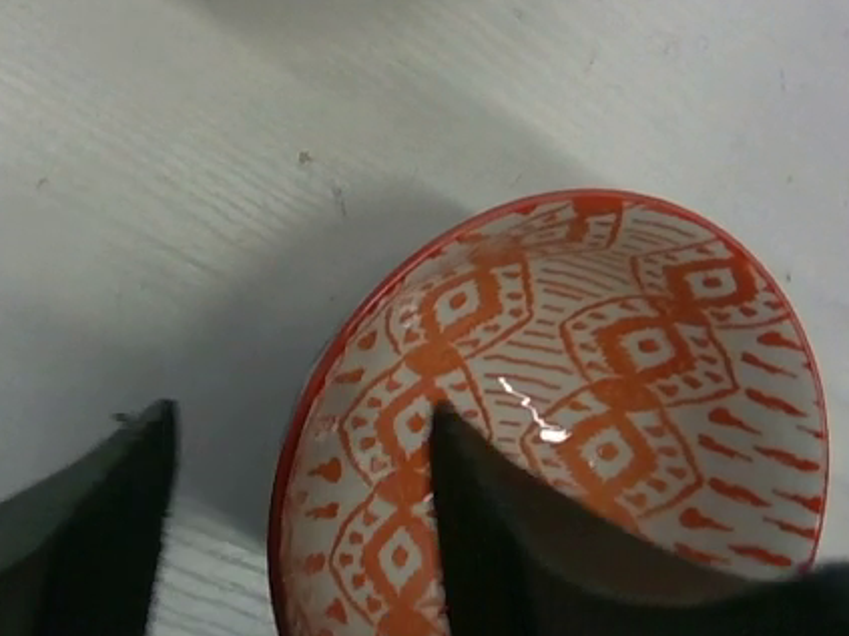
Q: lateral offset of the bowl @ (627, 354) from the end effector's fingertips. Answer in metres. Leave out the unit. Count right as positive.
+0.075

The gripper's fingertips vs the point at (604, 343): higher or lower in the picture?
lower

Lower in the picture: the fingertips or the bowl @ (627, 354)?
the fingertips

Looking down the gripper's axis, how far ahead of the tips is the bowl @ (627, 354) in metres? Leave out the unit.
0.035

